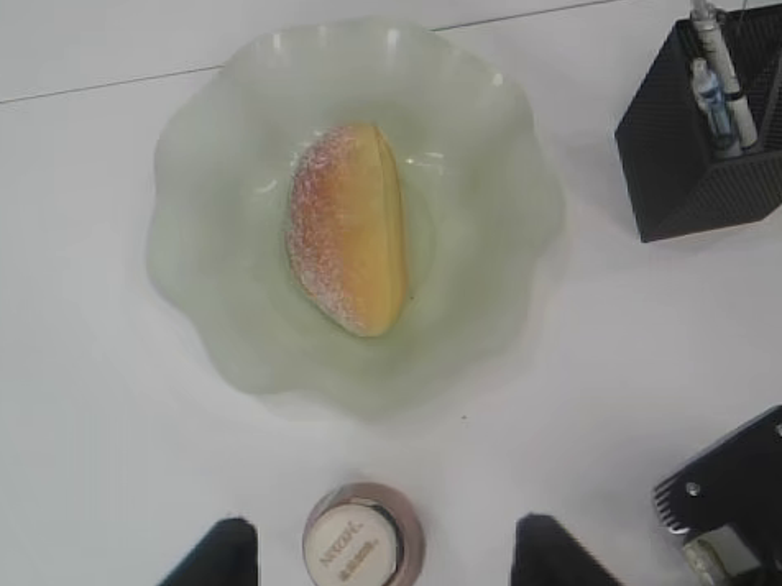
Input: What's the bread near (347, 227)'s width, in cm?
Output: It's about 6.3 cm across.
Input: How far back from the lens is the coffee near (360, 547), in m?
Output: Estimated at 0.280 m.
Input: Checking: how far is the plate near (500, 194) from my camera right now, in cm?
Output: 44.8 cm from the camera.
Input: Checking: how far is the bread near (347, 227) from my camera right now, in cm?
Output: Somewhere near 41.2 cm.
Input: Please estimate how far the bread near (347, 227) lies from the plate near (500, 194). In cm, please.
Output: Just about 9.4 cm.
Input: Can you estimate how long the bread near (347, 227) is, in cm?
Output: Looks like 11.3 cm.
